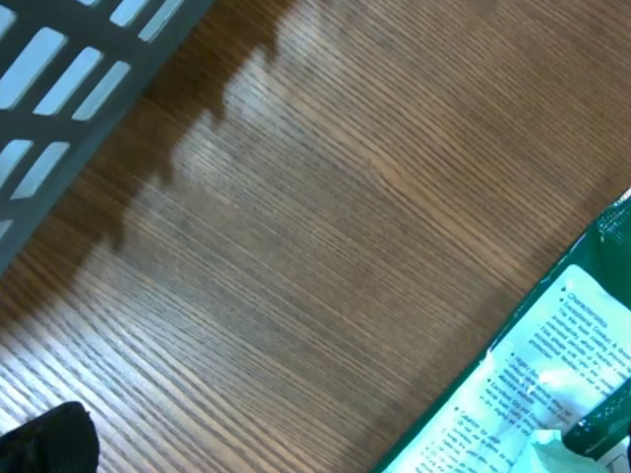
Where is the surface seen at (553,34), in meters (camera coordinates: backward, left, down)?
(-0.220, -0.105, -0.089)

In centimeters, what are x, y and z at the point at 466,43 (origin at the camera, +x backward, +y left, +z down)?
(-22.5, -6.7, -8.5)

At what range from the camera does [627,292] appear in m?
0.21

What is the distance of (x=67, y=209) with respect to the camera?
0.25 metres

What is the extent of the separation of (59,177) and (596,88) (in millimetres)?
233

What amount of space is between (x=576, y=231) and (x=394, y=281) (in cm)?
8.5

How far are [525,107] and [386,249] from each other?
8.8 centimetres

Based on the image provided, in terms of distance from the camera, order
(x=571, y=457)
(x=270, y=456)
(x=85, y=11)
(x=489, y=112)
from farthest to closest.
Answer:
(x=270, y=456) > (x=489, y=112) > (x=571, y=457) > (x=85, y=11)

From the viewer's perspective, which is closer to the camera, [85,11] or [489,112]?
[85,11]

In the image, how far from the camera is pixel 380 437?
240 mm

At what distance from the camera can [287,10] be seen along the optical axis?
235mm

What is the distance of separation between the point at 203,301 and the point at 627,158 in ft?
0.67

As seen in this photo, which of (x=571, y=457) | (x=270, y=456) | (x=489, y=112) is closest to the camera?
(x=571, y=457)

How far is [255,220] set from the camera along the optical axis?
24.2 centimetres

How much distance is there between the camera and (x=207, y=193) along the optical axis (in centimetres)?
24.5

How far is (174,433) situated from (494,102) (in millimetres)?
216

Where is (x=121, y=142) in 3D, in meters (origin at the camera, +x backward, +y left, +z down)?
(-0.249, 0.088, -0.043)

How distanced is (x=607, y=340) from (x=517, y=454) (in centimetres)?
6.4

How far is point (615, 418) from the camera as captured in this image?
210mm

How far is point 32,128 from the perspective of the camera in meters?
0.17

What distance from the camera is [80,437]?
9.3cm

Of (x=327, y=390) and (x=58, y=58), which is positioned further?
(x=327, y=390)

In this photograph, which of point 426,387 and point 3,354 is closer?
point 426,387
